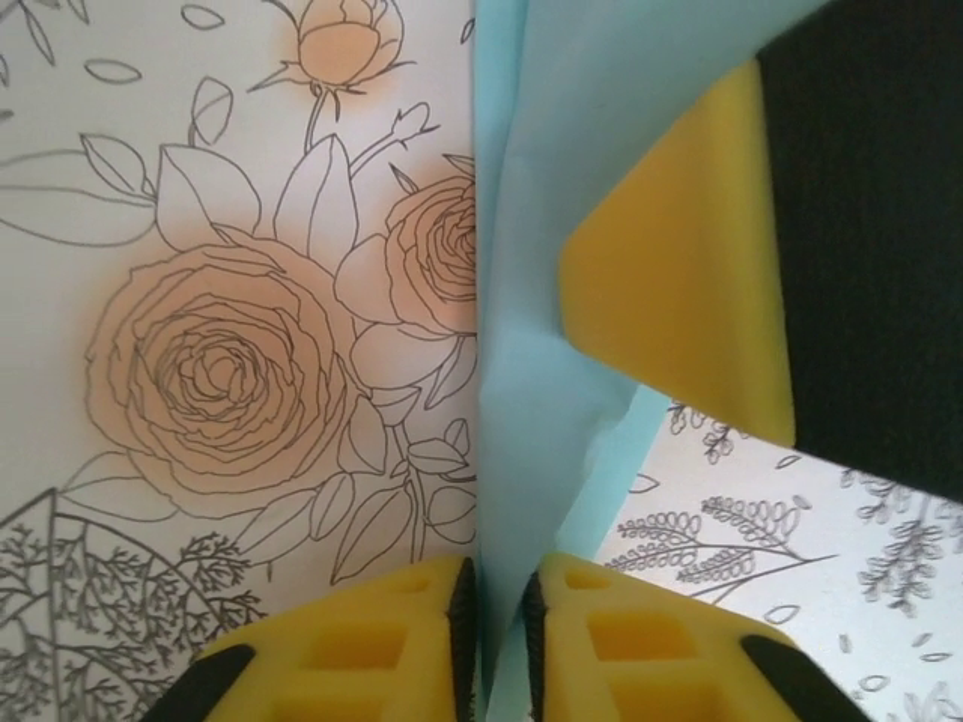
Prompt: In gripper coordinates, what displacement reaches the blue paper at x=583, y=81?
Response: right 1.4 cm, then up 7.1 cm, then forward 3.7 cm

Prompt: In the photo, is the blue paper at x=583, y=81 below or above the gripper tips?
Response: above

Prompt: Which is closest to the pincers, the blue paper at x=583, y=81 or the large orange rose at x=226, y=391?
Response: the large orange rose

